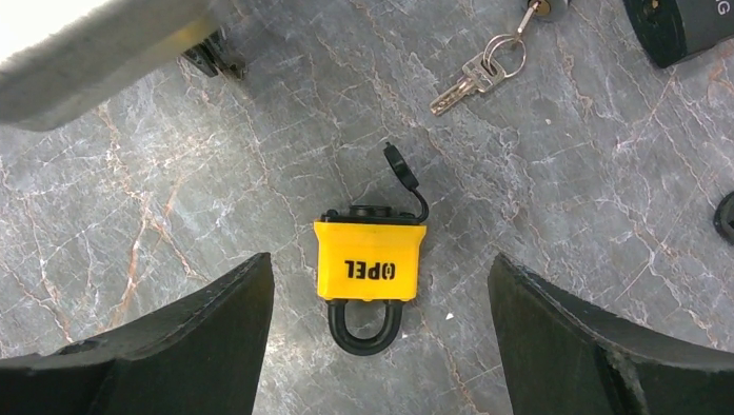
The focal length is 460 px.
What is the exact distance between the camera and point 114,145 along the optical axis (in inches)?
8.97

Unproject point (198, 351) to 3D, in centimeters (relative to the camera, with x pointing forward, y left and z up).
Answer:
(9.0, 3.3, -2.8)

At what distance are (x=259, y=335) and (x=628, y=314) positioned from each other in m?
0.184

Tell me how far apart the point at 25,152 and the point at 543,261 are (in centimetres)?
26.0

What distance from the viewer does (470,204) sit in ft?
0.735

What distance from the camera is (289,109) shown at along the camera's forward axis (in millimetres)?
228

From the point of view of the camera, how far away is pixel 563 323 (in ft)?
0.285

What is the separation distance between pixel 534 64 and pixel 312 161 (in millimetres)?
123

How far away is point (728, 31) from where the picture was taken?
205 millimetres

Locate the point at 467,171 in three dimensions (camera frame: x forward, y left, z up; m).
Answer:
(0.225, -0.050, 0.018)

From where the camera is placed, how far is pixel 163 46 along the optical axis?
2.78 inches

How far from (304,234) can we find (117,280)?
9.3 cm

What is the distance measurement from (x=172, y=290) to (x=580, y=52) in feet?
0.776

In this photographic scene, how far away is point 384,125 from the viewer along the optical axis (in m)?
0.227

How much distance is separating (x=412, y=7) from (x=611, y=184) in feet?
0.443

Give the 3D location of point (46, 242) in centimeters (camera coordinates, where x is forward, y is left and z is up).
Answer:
(22.5, 15.5, -1.7)

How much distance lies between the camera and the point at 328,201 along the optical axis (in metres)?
0.225

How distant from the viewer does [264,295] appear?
0.454 feet
